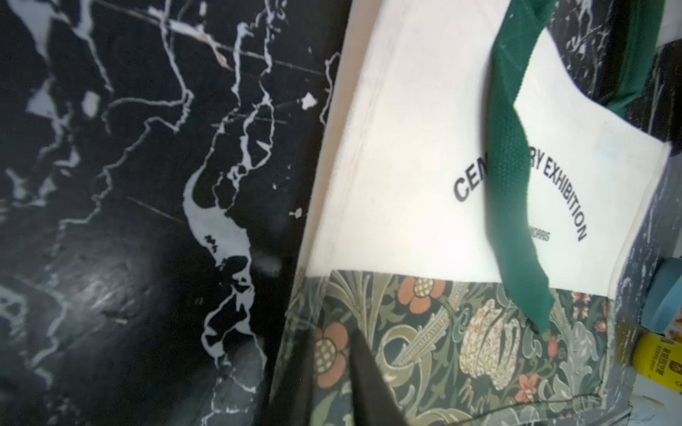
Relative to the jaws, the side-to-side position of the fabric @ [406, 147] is 1.3 inches to the right.
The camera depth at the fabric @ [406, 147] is 4.1 inches.
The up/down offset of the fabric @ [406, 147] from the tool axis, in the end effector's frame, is 2.5 inches up.
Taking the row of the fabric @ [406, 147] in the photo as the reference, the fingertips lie below it.
